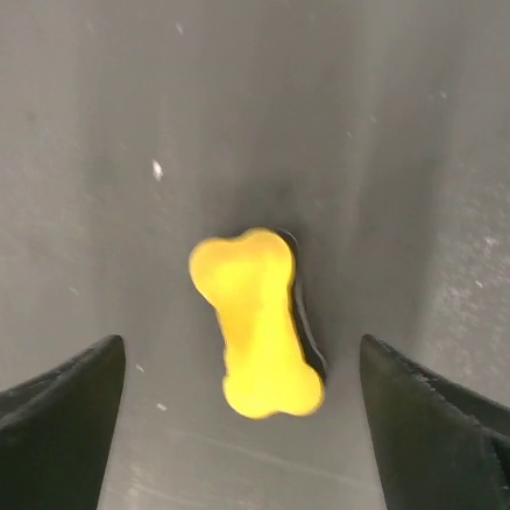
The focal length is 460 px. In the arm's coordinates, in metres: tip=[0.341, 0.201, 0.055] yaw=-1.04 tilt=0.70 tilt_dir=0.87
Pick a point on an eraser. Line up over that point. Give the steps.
Eraser: at (252, 316)
Going straight down, the gripper lands at: (257, 327)
Offset right in the picture ~ -0.001 m
Offset up in the picture ~ 0.004 m
Picture right, in the arm's axes = (cos(yaw), sin(yaw)) = (cos(-1.04), sin(-1.04)) = (0.506, -0.862)
Picture up, in the arm's axes = (-sin(yaw), cos(yaw)) = (0.862, 0.506)
Move = offset right * picture right + offset up * picture up = -0.001 * (0.506, -0.862) + 0.004 * (0.862, 0.506) = (0.003, 0.003) m
Target = tip + move = (0.341, 0.201) + (0.003, 0.003) = (0.344, 0.204) m
Distance to move = sqrt(0.003**2 + 0.003**2) = 0.004 m
Lined up to begin with (within 0.02 m)? 0.004 < 0.02, so yes
